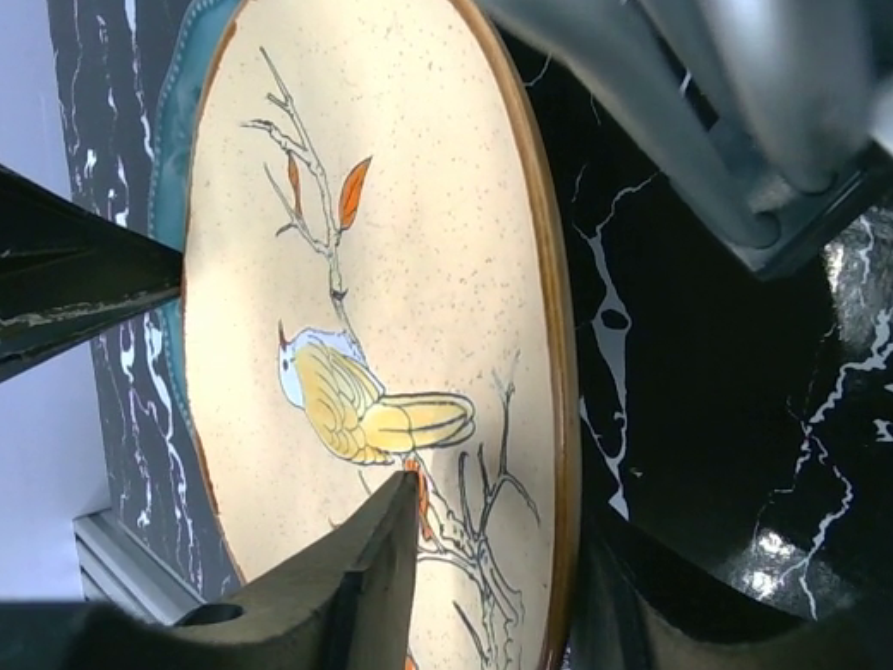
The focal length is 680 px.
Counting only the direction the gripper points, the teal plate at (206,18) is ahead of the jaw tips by 15.0 cm.
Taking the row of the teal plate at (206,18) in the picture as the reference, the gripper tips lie below it.
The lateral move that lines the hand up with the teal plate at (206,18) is 9.0 cm to the left.
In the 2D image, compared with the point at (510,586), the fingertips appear higher.
